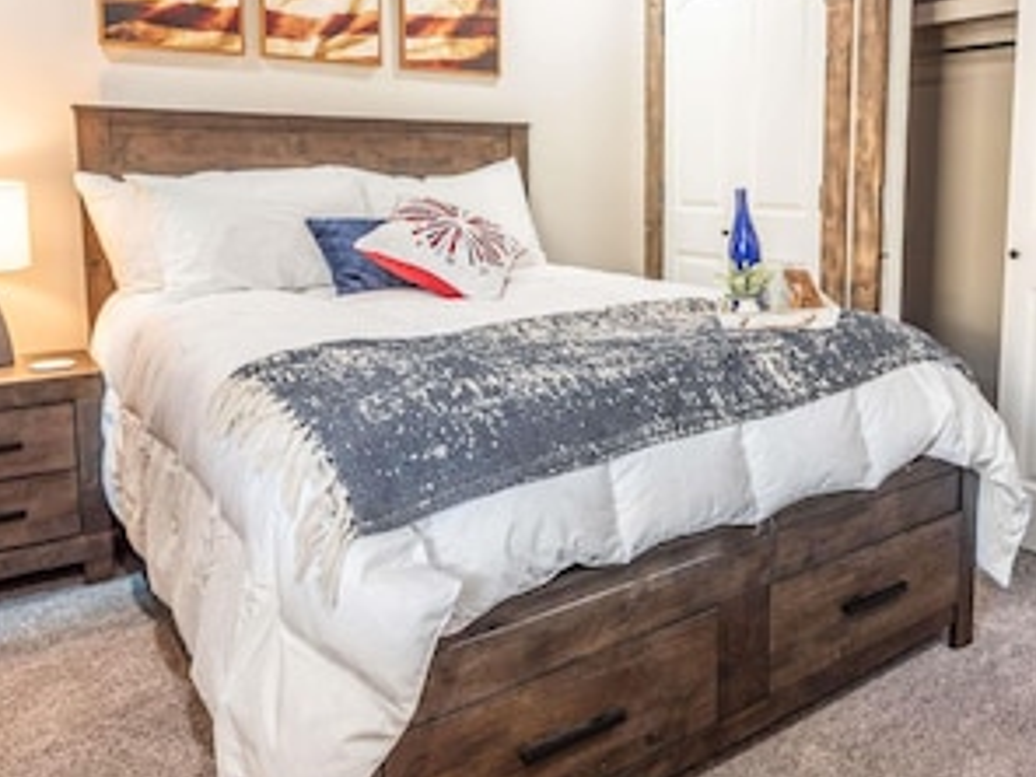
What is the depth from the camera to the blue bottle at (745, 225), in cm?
240.0
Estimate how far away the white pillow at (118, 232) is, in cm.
291.2
